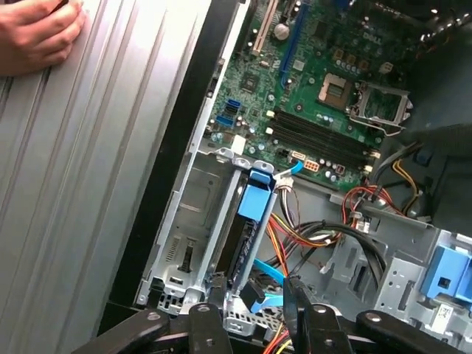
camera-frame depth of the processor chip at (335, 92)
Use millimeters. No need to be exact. It's about 387 millimeters away.
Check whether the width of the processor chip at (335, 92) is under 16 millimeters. No.
